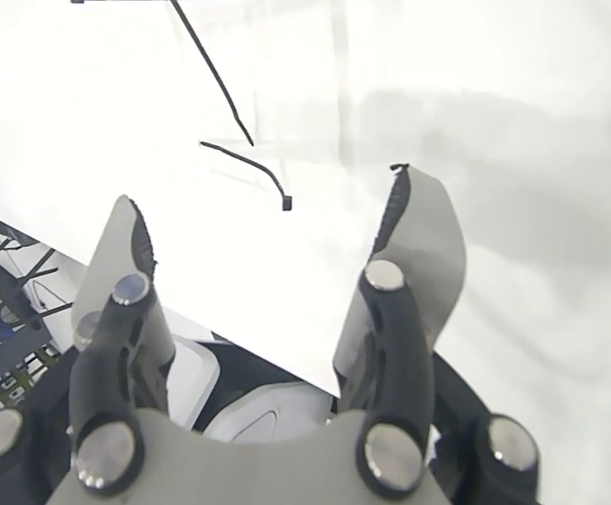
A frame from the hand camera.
### From where this photo was taken, how far away is the point at (187, 165)? Reply in plain English.
22 centimeters or so.

### Tell me the distance from the viewpoint to the point at (610, 470). Reply in plain English.
It's about 18 centimeters away.

### how far away is the point at (542, 435) from the camera in this shot
Reply in plain English.
Approximately 19 centimeters.

### From the camera, how far is the point at (108, 85)? Reply in plain English.
I'd say 22 centimeters.

### Determine whether the point at (274, 298) is located at a distance greater than 60 centimeters from the camera. (yes/no)
no

### So how far away from us is the point at (94, 203) in this picture? Reply in plain English.
Somewhere near 32 centimeters.

### please estimate depth for the point at (328, 34)
Reply in plain English.
14 centimeters from the camera.

